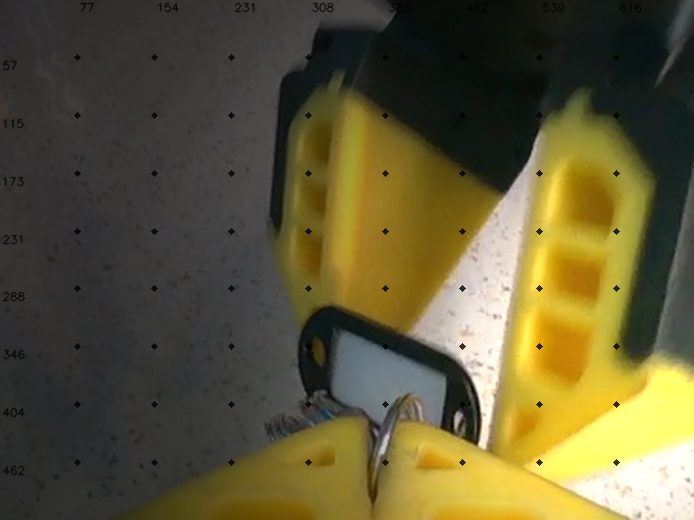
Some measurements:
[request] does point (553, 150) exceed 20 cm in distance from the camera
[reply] no
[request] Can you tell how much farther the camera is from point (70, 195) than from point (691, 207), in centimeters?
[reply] 31.9 cm
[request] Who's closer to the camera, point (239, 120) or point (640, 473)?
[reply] point (640, 473)
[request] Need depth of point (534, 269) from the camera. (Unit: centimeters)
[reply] 11.4 cm
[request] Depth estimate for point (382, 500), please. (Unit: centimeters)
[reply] 7.3 cm
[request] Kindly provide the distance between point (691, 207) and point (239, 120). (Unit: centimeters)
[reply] 39.2 cm
